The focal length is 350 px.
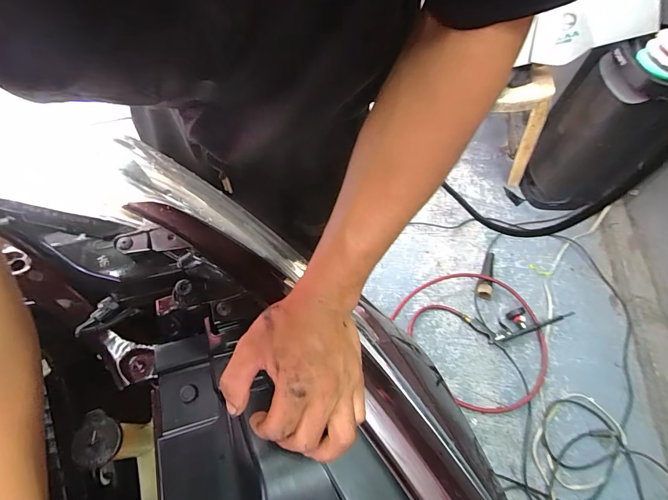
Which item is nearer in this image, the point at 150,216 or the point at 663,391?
the point at 150,216

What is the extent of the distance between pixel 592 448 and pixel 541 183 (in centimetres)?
90.1

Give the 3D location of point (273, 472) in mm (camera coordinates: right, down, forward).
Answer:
(-51, 185, 295)

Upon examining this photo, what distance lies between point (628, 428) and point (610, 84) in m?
0.989

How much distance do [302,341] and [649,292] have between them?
1.436m

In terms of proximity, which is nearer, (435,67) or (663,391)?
(435,67)

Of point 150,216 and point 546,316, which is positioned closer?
point 150,216

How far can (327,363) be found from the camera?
277mm

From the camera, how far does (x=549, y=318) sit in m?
1.176

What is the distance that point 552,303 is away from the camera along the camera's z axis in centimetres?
120.6

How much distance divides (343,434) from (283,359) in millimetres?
73

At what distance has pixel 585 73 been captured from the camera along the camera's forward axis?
1151mm

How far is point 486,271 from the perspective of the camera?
4.065ft

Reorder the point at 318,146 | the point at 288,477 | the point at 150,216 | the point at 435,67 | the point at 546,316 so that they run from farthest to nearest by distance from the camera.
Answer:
the point at 546,316 → the point at 318,146 → the point at 150,216 → the point at 288,477 → the point at 435,67

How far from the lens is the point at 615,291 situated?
1.252m

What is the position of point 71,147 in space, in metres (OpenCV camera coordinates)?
(-0.329, -0.129, 0.445)

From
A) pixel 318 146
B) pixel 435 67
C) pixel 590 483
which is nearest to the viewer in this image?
pixel 435 67

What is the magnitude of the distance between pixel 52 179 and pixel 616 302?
1.571 m

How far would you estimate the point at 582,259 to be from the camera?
51.25 inches

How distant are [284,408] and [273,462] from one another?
0.075 metres

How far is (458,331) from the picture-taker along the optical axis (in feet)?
3.796

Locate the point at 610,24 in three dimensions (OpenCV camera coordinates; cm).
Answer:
(78.0, -63.7, 100.0)

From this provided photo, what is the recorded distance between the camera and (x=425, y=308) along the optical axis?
3.914 feet
